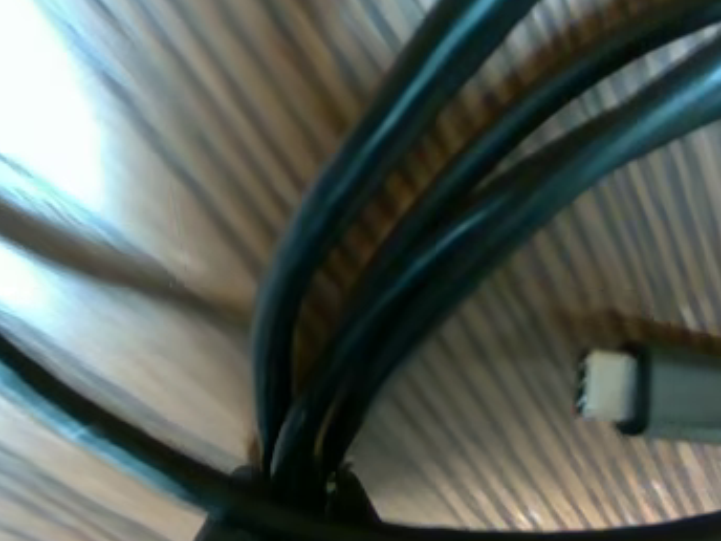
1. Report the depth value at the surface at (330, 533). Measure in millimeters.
Estimated at 75 mm.
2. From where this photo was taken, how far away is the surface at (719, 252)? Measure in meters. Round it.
The depth is 0.08 m.
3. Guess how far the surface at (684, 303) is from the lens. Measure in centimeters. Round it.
The surface at (684, 303) sits about 9 cm away.
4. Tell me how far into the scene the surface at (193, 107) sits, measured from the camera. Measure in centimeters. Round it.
Depth: 7 cm.
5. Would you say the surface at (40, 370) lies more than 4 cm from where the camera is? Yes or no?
yes
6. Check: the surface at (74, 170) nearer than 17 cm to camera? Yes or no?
yes
